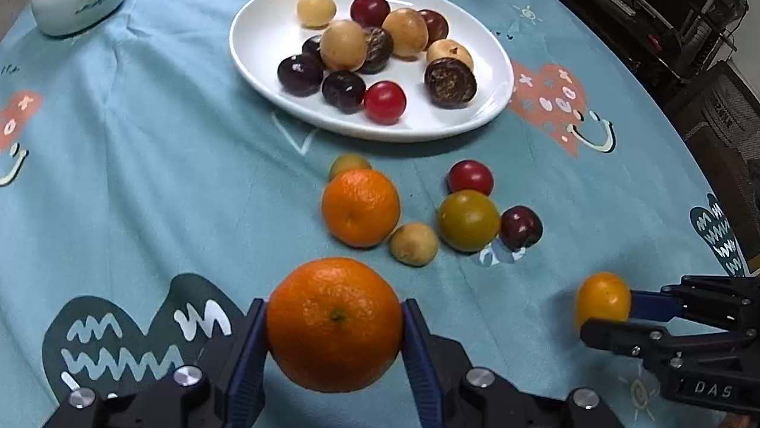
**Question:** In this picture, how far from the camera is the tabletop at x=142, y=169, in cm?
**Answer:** 23.5cm, roughly.

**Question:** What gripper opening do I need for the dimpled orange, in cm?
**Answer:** I'd estimate 4.1cm.

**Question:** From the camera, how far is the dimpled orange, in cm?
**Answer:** I'd say 9.9cm.

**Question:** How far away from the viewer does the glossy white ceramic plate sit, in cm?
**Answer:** Close to 24.6cm.

